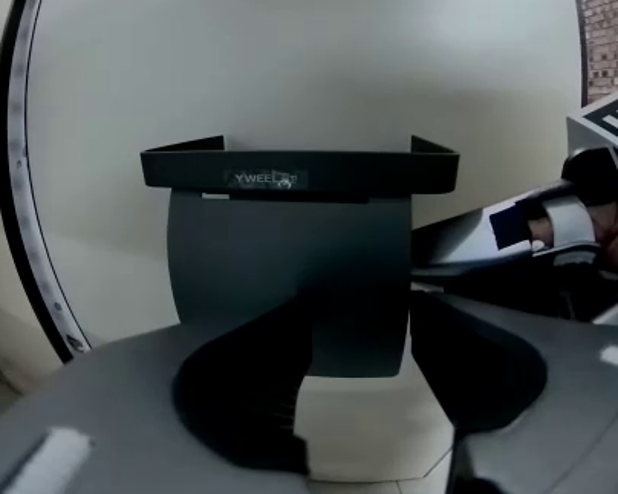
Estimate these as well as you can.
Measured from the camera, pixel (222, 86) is 181 millimeters away.
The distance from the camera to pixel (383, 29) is 133 millimeters.
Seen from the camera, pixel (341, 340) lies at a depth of 116 millimeters.
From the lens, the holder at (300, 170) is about 103 millimeters away.
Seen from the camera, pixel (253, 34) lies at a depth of 155 millimeters.
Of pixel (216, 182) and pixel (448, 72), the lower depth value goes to pixel (216, 182).
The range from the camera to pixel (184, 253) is 136 millimeters.
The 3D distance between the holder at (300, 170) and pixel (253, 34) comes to 169 millimeters.
